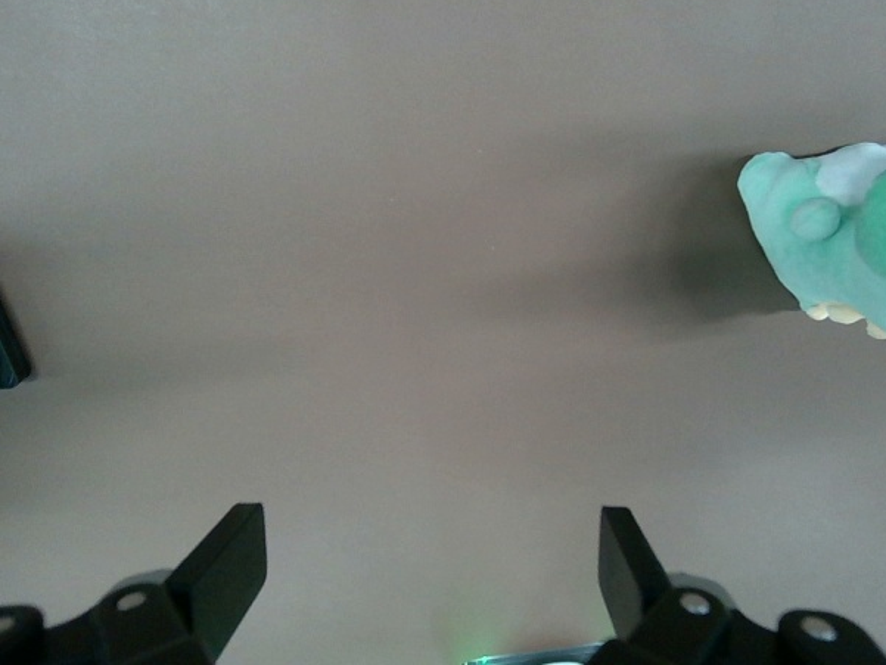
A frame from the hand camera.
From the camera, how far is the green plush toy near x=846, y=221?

12.6 in

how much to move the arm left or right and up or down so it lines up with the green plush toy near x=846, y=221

8.7 in to the right; 3.7 in up

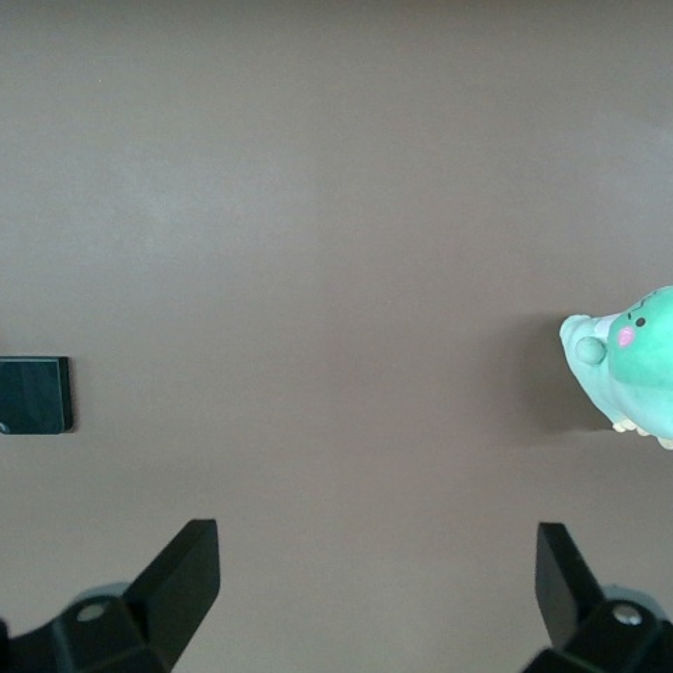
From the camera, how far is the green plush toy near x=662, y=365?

16.2 in

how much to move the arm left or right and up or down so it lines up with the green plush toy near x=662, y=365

7.8 in to the right; 0.4 in up

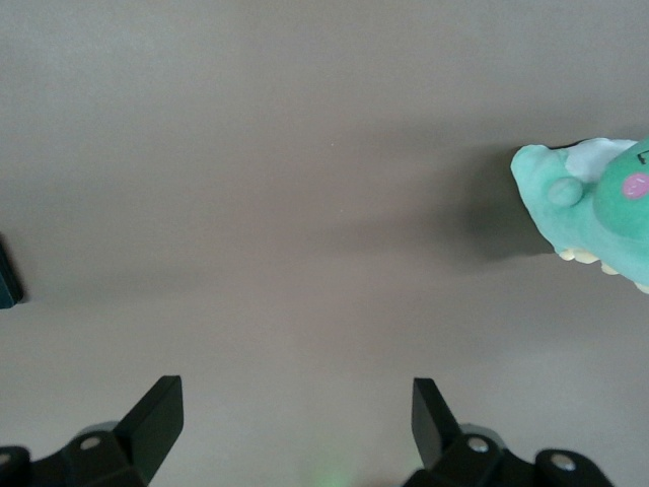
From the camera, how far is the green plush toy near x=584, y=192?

12.5 in

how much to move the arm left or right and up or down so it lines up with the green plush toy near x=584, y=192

8.8 in to the right; 3.3 in up

